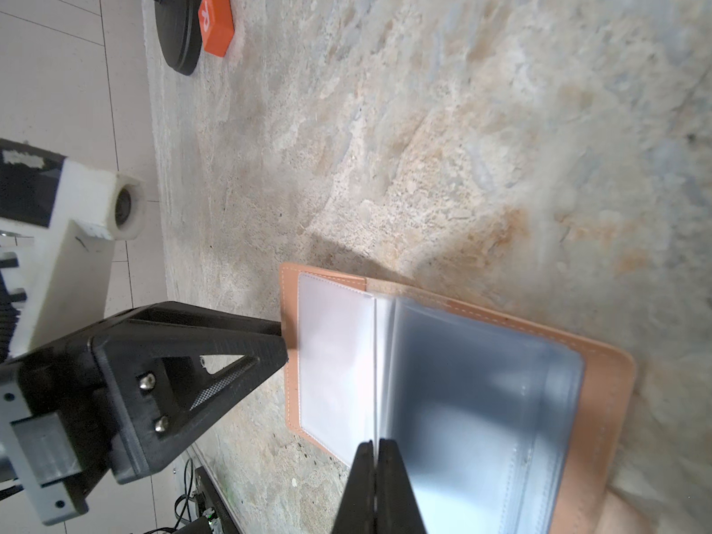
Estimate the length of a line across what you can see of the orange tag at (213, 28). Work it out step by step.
Actual span ≈ 2.8 cm
Edge pixels: (201, 30), (234, 25)
Span in the image = √((234 - 201)² + (30 - 25)²) = 33 px
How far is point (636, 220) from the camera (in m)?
0.080
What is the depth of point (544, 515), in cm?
9.8
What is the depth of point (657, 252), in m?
0.077
